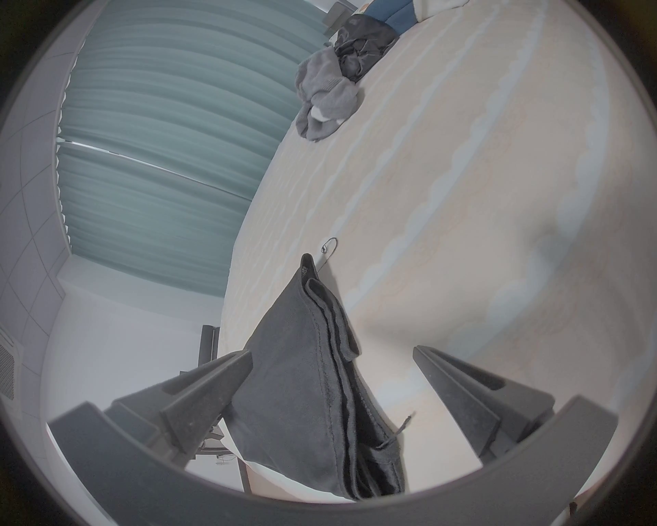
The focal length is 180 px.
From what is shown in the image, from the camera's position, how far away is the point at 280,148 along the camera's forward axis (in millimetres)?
883

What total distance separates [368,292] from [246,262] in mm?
590

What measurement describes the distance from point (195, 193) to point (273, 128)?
2.921 feet

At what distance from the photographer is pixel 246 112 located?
39.66 inches

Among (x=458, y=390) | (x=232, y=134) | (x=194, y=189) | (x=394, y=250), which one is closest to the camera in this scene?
(x=458, y=390)

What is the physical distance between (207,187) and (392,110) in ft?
5.57

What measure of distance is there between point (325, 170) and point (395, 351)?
0.26 metres

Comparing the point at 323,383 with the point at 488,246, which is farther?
the point at 323,383

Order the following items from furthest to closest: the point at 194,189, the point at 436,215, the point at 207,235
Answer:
the point at 207,235, the point at 194,189, the point at 436,215

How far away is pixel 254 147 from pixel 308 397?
1618 millimetres

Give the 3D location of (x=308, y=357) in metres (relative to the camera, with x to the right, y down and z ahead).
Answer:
(-0.018, 0.083, 0.149)

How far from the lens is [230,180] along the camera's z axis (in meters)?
1.34

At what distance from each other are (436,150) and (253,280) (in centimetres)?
45.7

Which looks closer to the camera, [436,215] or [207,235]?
[436,215]

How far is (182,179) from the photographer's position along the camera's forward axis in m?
1.18

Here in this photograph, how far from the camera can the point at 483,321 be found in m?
0.07

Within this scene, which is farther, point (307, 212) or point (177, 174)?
point (177, 174)

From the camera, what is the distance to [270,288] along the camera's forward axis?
0.32 m

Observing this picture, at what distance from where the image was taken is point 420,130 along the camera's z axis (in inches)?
4.77

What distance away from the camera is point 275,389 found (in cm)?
18.0

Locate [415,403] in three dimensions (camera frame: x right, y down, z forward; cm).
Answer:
(5.0, 7.9, 7.8)

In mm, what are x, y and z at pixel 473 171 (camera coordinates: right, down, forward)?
(89, -57, 82)

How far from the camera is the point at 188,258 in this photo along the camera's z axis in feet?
5.70
